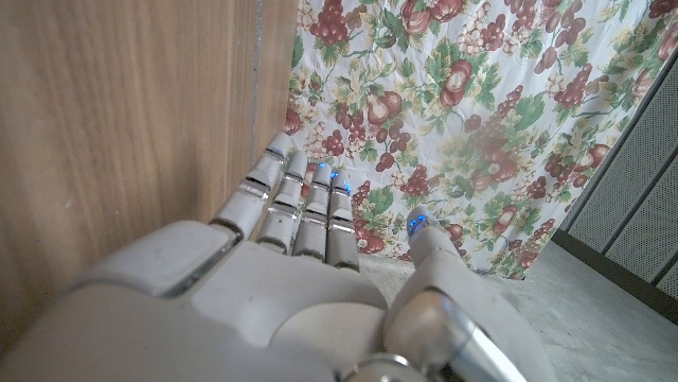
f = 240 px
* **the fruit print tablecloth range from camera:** 59 centimeters.
